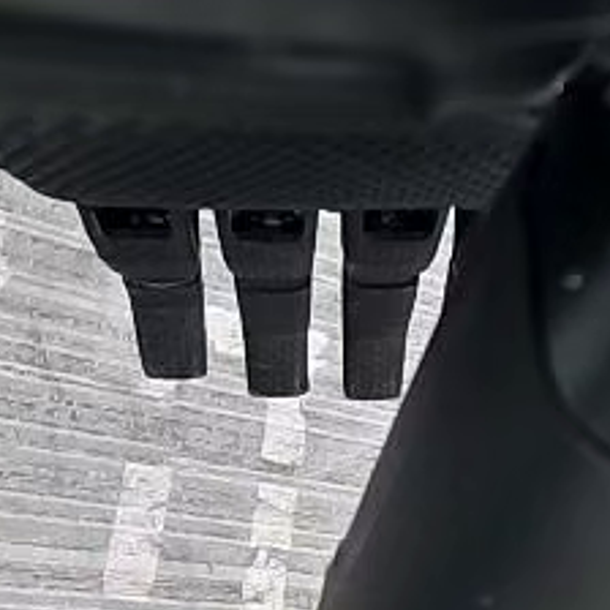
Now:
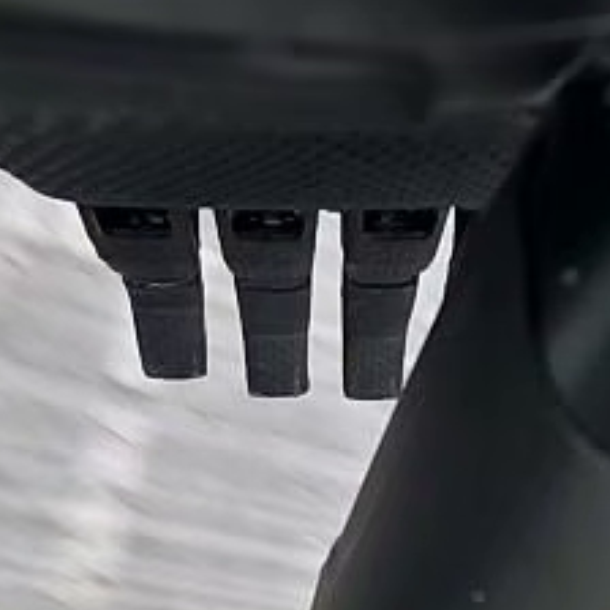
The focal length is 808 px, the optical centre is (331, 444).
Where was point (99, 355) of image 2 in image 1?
[260, 443]
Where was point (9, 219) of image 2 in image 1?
hidden
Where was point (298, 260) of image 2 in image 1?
on the gripper
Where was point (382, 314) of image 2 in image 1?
on the gripper
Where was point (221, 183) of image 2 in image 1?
on the gripper
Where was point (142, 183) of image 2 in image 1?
on the gripper
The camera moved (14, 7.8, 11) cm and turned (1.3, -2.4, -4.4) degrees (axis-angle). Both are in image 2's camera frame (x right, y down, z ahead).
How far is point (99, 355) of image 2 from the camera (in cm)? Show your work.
Same point in image 1: (260, 443)
Lens distortion: small
Corrected for the turn = (260, 443) rotated by (-1.3, 2.4, 4.4) degrees = (294, 457)
Parallax in x = 294 - 99 = 195 px
Pixels from centre = 294 - 331 = -37 px
Depth = (focal length × move right - pixels from centre × move ahead) / parallax = (808 × 14 - (-37) × 11) / 195 = (11312 - (-407)) / 195 = 11719 / 195 = 60.1 cm
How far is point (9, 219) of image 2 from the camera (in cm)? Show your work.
Same point in image 1: hidden, so can't triangulate
Estimated depth ≈ 57.8 cm
